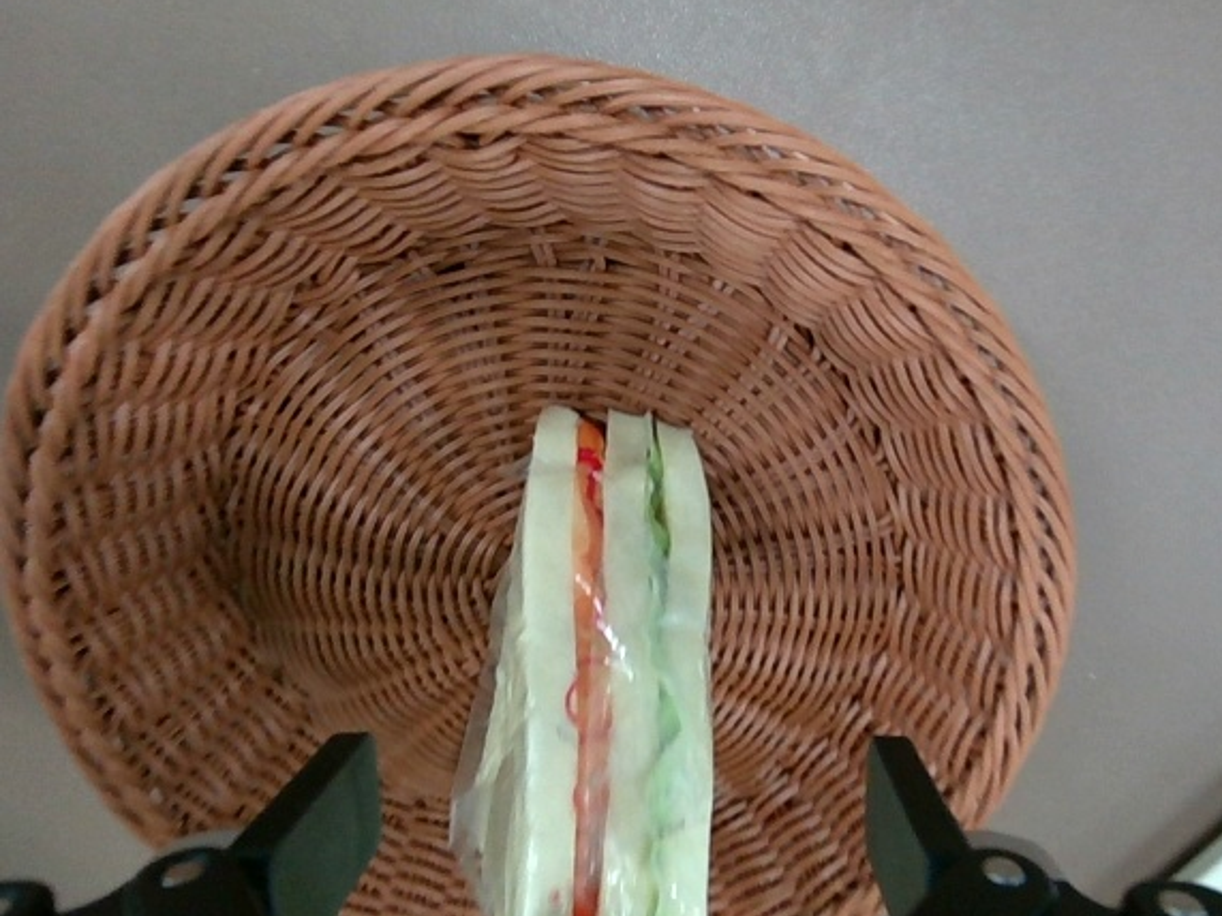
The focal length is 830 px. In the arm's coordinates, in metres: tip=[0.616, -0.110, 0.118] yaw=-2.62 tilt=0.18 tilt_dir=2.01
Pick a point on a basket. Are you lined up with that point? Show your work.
Basket: pixel (277, 384)
Spot straight below the gripper: (643, 624)
Offset right in the image ~ -0.114 m
Offset up in the image ~ 0.048 m
Image right, in the arm's axes = (cos(yaw), sin(yaw)) = (cos(-2.62), sin(-2.62)) = (-0.867, -0.498)
Image up, in the arm's axes = (-sin(yaw), cos(yaw)) = (0.498, -0.867)
Move = offset right * image right + offset up * image up = -0.114 * (-0.867, -0.498) + 0.048 * (0.498, -0.867) = (0.123, 0.015) m
New position = tip + move = (0.616, -0.110) + (0.123, 0.015) = (0.739, -0.095) m
Distance to move = sqrt(0.123**2 + 0.015**2) = 0.124 m
Lined up (within 0.02 m)? 0.124 >= 0.02, so no
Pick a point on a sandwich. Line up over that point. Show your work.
Sandwich: pixel (589, 752)
Spot straight below the gripper: (643, 624)
Offset right in the image ~ -0.011 m
Offset up in the image ~ -0.020 m
Image right, in the arm's axes = (cos(yaw), sin(yaw)) = (cos(-2.62), sin(-2.62)) = (-0.867, -0.498)
Image up, in the arm's axes = (-sin(yaw), cos(yaw)) = (0.498, -0.867)
Move = offset right * image right + offset up * image up = -0.011 * (-0.867, -0.498) + (-0.020) * (0.498, -0.867) = (0.000, 0.023) m
New position = tip + move = (0.616, -0.110) + (0.000, 0.023) = (0.616, -0.087) m
Distance to move = sqrt(0.000**2 + 0.023**2) = 0.023 m
Lined up to begin with (within 0.02 m)? 0.023 >= 0.02, so no
